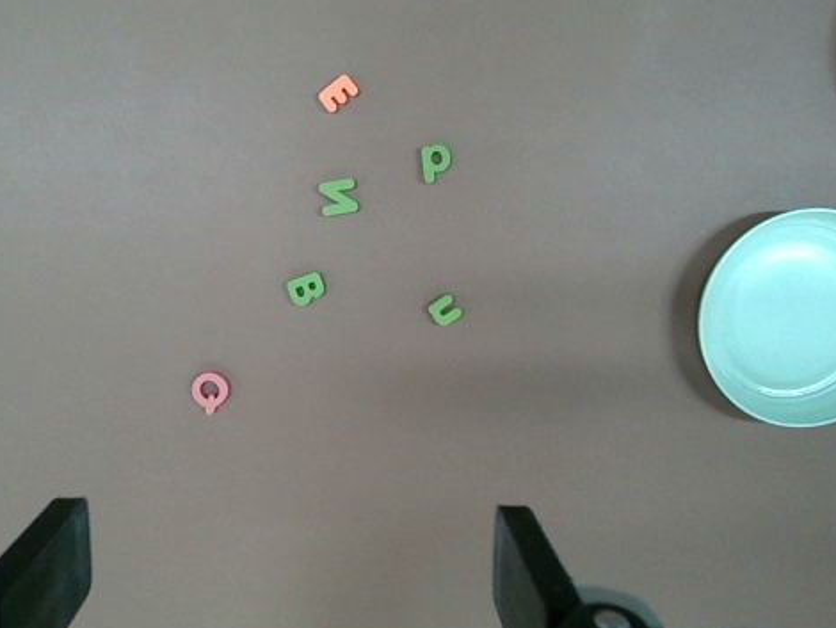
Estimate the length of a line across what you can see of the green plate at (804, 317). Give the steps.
Physical size ≈ 19.8 cm
Edges: (798, 210), (798, 427)
Size in the image = 427 − 210 = 217 px
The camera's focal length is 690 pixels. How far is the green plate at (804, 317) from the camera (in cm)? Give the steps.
Distance = focal length × physical size ÷ size in the image = 690 × 19.8 ÷ 217 = 63.0 cm
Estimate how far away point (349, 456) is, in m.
0.650
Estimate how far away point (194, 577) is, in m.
0.661
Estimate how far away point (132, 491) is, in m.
0.652
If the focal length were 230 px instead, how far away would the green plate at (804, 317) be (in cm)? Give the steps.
Distance = focal length × physical size ÷ size in the image = 230 × 19.8 ÷ 217 = 21.0 cm
